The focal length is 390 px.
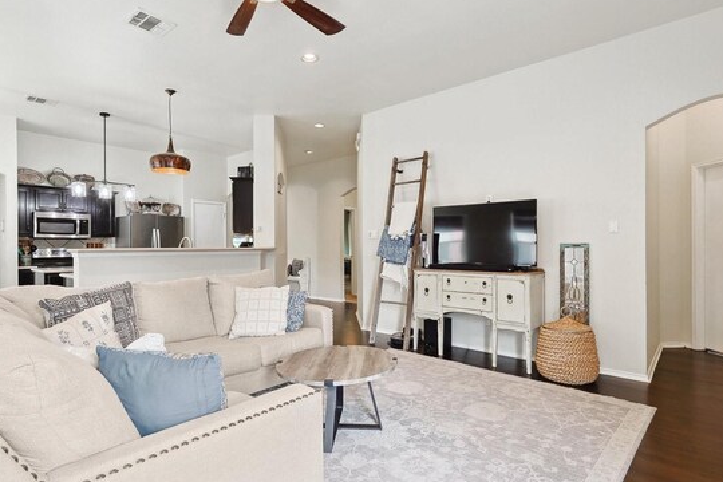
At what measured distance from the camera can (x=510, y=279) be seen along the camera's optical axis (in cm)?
363

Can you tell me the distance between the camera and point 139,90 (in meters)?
4.60

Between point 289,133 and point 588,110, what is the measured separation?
165 inches

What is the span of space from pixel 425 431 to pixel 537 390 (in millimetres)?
1222

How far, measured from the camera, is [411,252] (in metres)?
4.56

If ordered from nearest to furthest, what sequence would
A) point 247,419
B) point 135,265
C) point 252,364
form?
point 247,419 < point 252,364 < point 135,265

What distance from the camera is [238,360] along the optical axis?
258cm

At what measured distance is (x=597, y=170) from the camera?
361cm

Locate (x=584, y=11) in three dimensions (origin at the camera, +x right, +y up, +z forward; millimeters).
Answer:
(1710, 1756, 3102)

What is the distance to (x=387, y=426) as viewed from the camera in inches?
95.5

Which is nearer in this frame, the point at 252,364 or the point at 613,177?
the point at 252,364

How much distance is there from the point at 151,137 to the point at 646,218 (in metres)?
6.90

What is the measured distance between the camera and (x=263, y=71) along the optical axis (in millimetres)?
4100

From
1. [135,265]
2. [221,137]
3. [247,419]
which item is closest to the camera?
[247,419]

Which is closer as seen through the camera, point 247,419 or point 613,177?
point 247,419

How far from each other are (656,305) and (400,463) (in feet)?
11.3

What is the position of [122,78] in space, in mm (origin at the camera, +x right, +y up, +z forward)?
(-2562, 1735, 4248)

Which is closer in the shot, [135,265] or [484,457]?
[484,457]

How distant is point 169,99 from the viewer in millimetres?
4926

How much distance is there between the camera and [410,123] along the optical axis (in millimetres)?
4947

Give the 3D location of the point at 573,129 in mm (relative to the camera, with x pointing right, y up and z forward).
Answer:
(1991, 1043, 3753)

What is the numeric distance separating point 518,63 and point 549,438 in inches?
134

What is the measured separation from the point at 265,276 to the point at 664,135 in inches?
175
